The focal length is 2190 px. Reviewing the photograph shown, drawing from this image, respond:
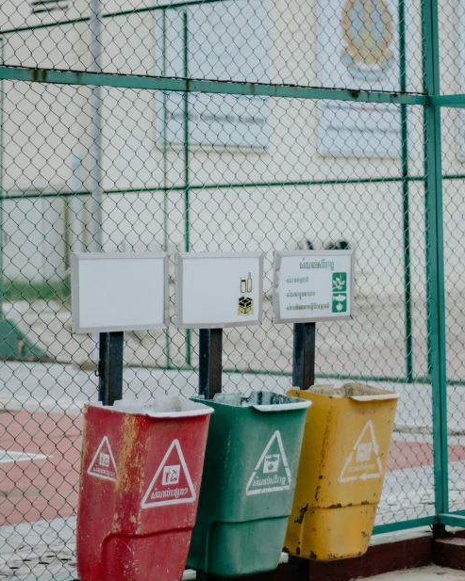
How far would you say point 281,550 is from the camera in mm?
9950

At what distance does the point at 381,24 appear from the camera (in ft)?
123

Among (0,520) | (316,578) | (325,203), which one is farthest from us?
(325,203)

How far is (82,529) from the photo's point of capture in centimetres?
917

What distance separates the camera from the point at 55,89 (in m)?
34.2

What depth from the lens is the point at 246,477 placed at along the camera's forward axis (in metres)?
9.55

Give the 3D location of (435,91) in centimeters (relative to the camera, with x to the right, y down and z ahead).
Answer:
(117, -115, 1271)

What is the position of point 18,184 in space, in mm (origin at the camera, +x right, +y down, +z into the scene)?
(-3606, -1795, 36951)

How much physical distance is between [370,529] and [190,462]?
1765 mm

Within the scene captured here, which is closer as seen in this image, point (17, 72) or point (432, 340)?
point (17, 72)

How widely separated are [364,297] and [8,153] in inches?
249

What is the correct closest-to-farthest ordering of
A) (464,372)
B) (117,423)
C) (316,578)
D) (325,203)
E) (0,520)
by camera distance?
(117,423)
(316,578)
(0,520)
(464,372)
(325,203)

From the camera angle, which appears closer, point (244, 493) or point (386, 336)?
point (244, 493)

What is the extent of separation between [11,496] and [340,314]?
4.86 metres

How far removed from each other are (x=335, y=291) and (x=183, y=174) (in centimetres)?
2325

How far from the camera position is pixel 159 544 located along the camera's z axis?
29.6 ft

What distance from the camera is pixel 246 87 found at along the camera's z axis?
36.2 ft

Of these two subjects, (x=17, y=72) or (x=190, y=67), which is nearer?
(x=17, y=72)

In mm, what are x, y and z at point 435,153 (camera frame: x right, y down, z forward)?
(1164, -785, 12605)

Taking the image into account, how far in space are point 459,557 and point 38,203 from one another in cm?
2422

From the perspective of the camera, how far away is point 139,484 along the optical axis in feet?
29.0

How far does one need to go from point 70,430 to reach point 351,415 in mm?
11666

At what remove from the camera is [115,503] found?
889cm
